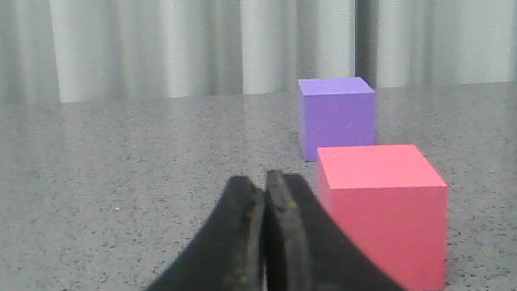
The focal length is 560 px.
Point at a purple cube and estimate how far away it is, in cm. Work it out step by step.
Position in the image: (337, 108)
Opposite edges: (299, 119), (375, 119)
Apparent size = 375 - 299 = 76 px
True size ≈ 6.5 cm
Depth = focal length × true size / apparent size = 560 × 6.5 / 76 = 47.9 cm
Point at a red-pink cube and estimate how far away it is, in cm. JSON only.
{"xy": [383, 192], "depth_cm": 28.8}
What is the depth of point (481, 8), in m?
0.73
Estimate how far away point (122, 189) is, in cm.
44.8
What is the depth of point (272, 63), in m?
0.73
